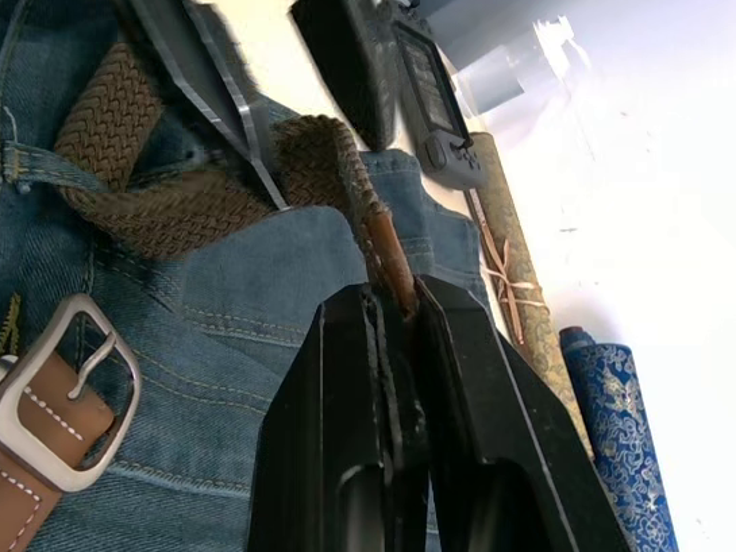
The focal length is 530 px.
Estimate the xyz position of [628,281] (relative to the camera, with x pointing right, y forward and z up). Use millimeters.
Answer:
(309, 633, -6)

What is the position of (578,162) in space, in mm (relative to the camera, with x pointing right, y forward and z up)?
(282, 715, 152)

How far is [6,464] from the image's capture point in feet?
0.38

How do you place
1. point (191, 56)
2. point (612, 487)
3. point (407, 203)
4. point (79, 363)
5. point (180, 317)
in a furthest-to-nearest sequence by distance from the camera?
point (612, 487)
point (407, 203)
point (180, 317)
point (79, 363)
point (191, 56)

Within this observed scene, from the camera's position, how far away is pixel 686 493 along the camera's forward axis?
0.54m

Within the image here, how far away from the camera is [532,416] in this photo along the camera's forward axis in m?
0.06

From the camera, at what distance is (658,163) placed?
65.7 cm

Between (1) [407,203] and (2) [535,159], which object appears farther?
(2) [535,159]

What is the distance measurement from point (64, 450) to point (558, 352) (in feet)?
1.70

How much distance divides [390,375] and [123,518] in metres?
0.14

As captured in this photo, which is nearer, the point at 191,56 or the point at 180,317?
the point at 191,56

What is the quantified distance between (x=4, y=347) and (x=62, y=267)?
0.102 feet

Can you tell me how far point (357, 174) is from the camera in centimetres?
11.1

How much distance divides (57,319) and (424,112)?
44.4 centimetres

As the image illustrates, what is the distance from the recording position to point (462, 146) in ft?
1.78

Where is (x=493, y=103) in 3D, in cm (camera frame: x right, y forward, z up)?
(17.6, 74.4, 24.2)

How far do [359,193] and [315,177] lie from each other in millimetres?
41

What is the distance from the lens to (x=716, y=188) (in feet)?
2.01

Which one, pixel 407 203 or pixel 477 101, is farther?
pixel 477 101

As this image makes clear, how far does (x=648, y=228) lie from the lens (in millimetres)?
640

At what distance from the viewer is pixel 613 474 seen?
0.52 metres

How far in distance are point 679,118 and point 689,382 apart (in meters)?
0.33

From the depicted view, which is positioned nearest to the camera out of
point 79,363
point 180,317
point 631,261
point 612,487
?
point 79,363
